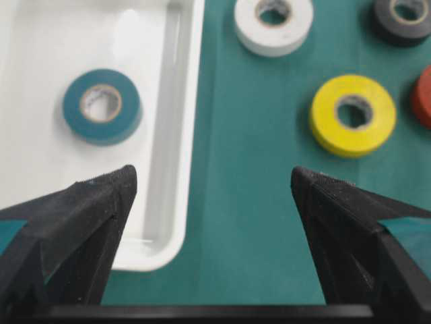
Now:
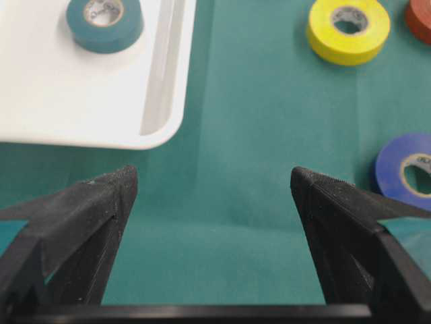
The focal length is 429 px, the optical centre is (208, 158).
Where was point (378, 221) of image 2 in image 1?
on the gripper
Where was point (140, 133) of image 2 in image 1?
[141, 239]
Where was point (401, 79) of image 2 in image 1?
[404, 172]
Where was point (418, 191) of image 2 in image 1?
hidden
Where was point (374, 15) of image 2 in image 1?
[378, 105]
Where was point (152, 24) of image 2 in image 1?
[150, 111]
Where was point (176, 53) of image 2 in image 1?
[176, 161]
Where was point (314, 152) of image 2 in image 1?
hidden
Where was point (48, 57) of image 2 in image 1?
[45, 150]
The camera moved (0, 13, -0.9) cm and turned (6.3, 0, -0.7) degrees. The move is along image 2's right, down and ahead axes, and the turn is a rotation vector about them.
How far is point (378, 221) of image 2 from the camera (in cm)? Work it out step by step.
Same point in image 1: it moves with the camera, so can't triangulate
Depth: about 10.2 cm
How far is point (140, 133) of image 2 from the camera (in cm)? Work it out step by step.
Same point in image 1: (141, 239)
Lens distortion: small
Without the rotation = (141, 239) rotated by (-6.3, 0, 0.7) degrees = (138, 288)
Disparity in y = 288 - 133 = 155 px
Pixels from centre = 288 - 158 = 130 px
Depth = (focal length * move down - pixels from centre * move ahead) / disparity = (429 * 13 - 130 * (-0.9)) / 155 = (5577 - (-117)) / 155 = 5694 / 155 = 36.7 cm
